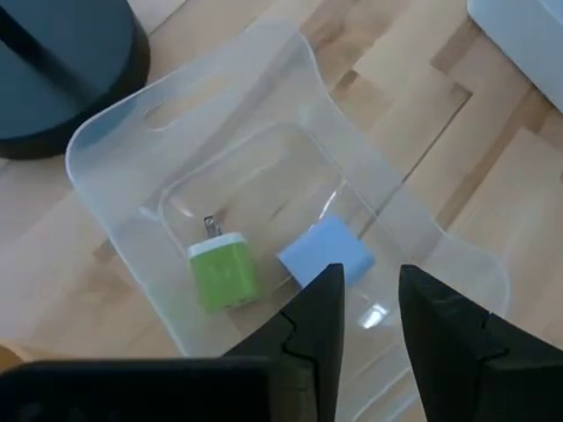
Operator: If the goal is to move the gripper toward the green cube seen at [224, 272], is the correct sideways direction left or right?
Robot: left
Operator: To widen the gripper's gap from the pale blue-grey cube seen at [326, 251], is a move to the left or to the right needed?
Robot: right
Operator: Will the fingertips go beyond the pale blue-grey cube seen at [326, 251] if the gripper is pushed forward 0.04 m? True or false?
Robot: False
